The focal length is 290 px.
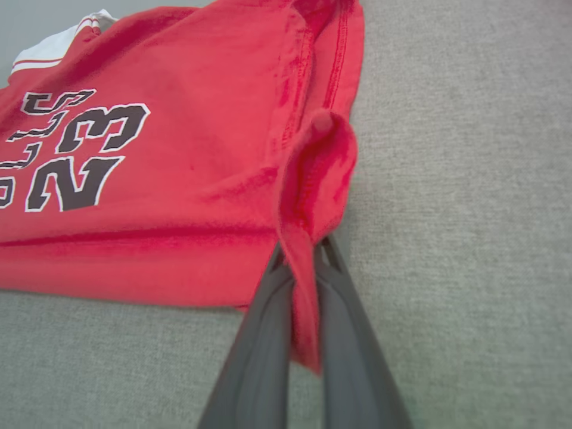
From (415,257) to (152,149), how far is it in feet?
0.510

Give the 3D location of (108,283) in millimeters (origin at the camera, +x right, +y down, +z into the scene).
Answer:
(-85, 33, 145)

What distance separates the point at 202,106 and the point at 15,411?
0.180m

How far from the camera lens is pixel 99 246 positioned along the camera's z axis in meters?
0.157

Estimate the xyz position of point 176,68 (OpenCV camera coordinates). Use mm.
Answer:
(-76, -102, 206)

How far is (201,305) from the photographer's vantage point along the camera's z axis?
12.8 cm

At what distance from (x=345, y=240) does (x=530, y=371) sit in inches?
2.90

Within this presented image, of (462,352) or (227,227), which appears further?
(227,227)

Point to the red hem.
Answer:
(311, 197)

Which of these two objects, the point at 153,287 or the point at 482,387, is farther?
the point at 153,287

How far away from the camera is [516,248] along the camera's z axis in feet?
0.323

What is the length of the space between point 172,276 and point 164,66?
0.160 metres

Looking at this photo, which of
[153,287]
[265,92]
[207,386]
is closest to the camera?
[207,386]

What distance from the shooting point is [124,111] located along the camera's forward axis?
8.10 inches

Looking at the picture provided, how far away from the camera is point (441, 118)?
0.431ft

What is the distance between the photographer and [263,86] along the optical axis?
172 millimetres

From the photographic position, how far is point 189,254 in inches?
5.38

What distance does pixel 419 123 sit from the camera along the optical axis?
0.133 meters
